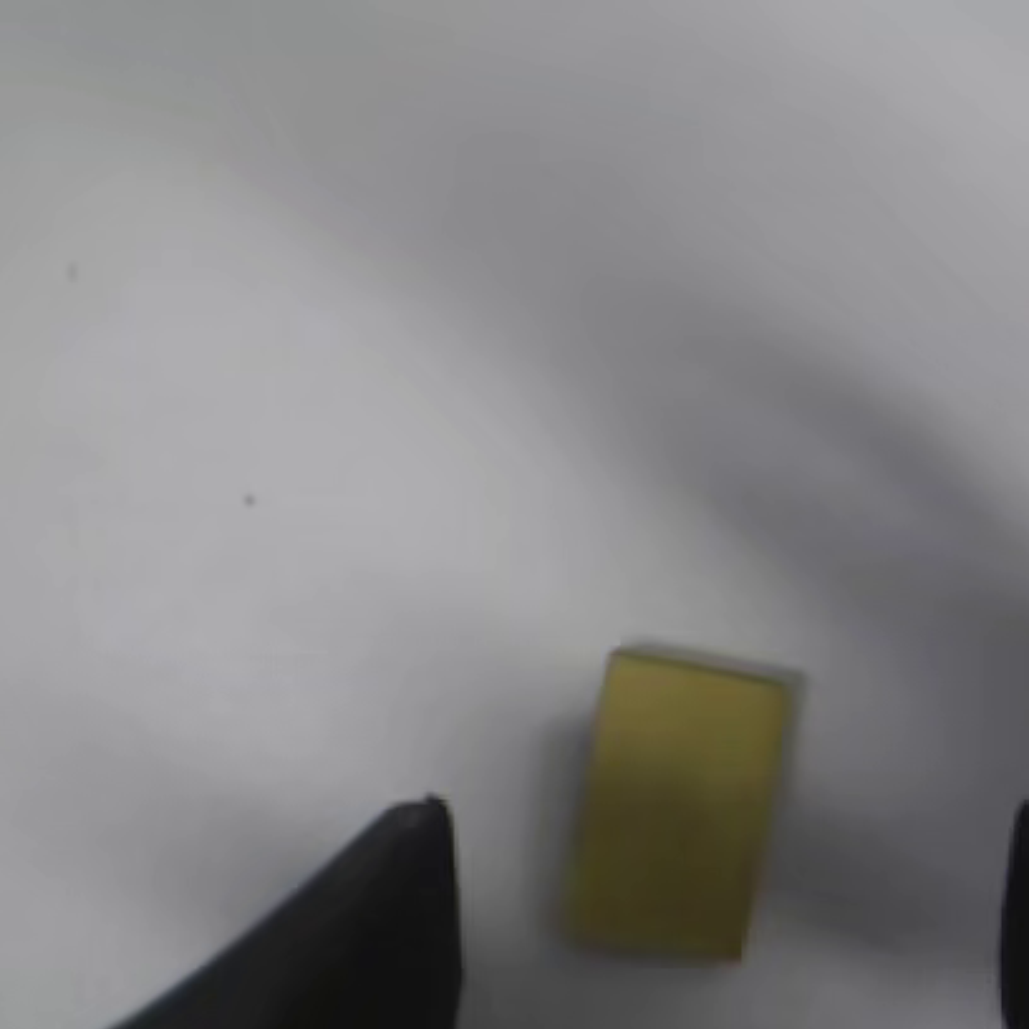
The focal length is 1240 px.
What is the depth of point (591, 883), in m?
0.14
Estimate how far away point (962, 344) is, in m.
0.15
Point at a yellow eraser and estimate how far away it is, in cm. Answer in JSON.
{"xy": [692, 730], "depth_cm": 13.9}
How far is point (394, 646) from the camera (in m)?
0.15
